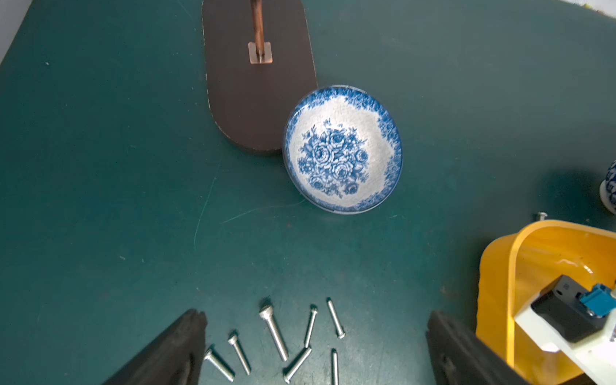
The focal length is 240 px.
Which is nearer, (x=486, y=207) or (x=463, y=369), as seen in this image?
(x=463, y=369)

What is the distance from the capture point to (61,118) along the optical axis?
256mm

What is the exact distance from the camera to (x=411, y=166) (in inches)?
11.42

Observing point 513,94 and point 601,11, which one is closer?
point 513,94

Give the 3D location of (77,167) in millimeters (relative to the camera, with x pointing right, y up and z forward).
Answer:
(-224, 23, 249)

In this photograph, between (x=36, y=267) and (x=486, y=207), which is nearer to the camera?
(x=36, y=267)

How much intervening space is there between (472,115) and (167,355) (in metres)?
0.380

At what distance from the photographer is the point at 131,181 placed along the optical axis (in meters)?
0.252

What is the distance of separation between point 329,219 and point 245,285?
0.104 meters

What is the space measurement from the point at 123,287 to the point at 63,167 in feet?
0.412

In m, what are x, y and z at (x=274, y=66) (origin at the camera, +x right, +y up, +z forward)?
(-0.037, 0.132, 0.275)

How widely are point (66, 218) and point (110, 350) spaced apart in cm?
12.0

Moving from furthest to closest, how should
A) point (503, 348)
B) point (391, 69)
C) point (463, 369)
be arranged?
point (391, 69)
point (503, 348)
point (463, 369)

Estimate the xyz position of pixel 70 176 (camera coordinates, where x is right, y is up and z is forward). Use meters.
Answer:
(-0.229, 0.015, 0.246)

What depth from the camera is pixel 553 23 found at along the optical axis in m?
0.367

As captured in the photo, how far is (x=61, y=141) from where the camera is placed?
0.252 meters

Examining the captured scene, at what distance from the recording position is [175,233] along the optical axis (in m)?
0.246

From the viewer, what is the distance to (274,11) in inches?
11.43

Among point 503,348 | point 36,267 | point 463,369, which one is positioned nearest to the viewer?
point 463,369

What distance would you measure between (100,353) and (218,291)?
0.103 m

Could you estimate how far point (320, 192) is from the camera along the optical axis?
9.82 inches

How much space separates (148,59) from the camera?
27.9 cm

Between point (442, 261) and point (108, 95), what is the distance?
1.309 ft
